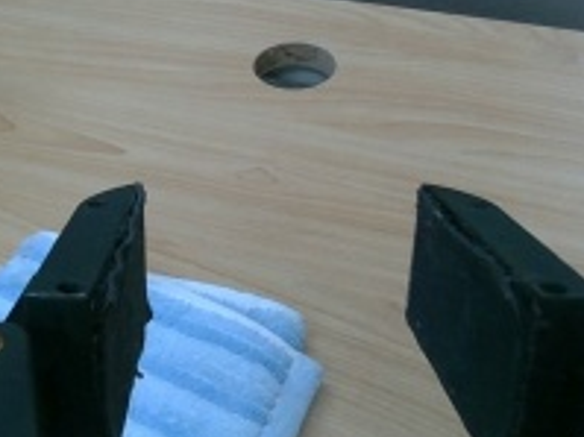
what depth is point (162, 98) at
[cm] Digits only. 36.1
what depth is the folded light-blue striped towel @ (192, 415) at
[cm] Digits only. 21.6
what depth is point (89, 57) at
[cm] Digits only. 39.0
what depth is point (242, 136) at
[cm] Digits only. 33.8
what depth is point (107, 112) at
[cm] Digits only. 35.1
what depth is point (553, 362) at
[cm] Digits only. 7.3
